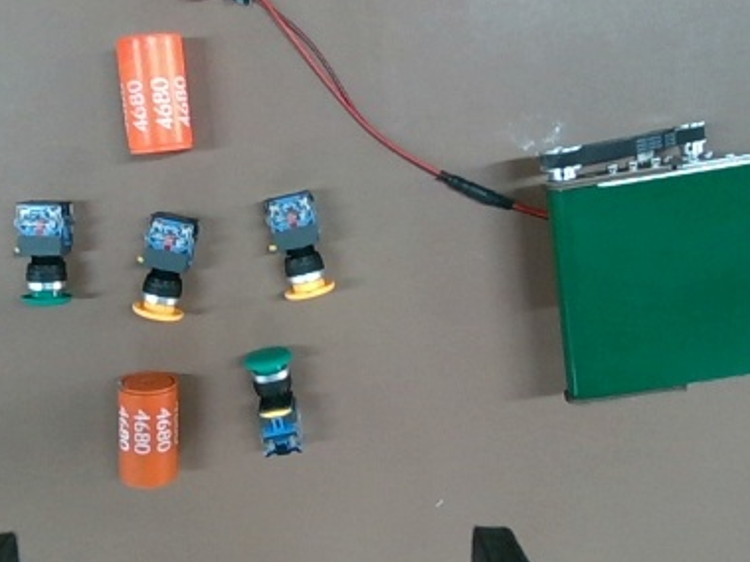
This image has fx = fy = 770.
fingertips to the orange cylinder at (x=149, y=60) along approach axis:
38.2 centimetres
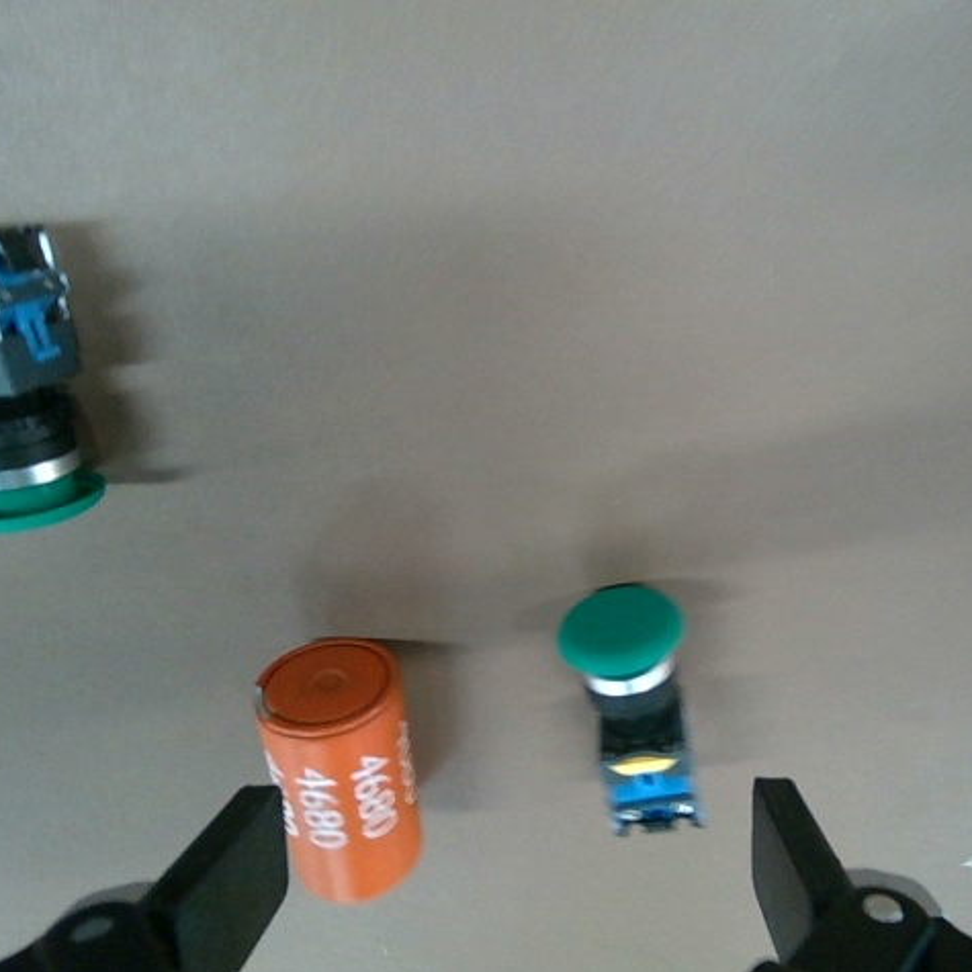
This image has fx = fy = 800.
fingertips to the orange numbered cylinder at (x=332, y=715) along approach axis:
7.5 centimetres
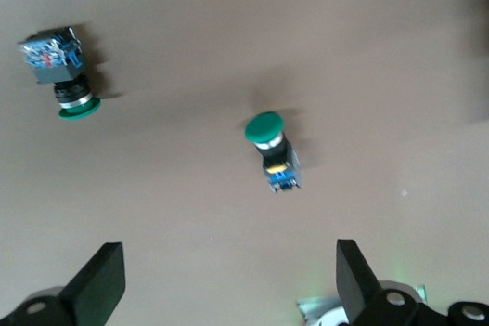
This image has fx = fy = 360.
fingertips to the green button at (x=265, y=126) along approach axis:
17.4 centimetres
